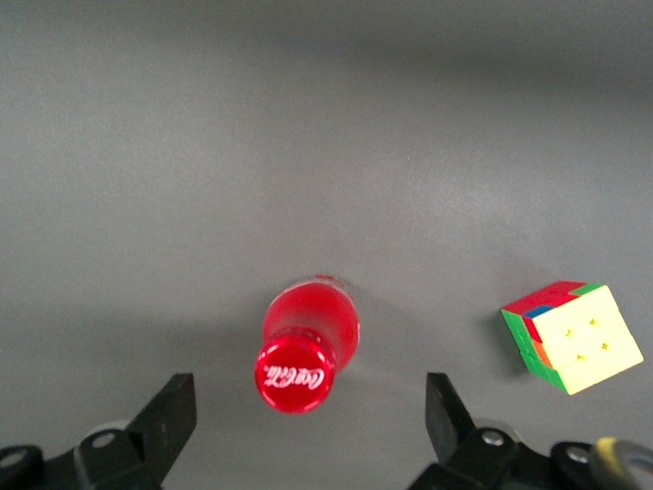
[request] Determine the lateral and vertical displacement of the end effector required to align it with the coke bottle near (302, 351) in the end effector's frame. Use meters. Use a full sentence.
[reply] To center the coke bottle near (302, 351) on the tool axis, the gripper moves 0.001 m left and 0.017 m up.
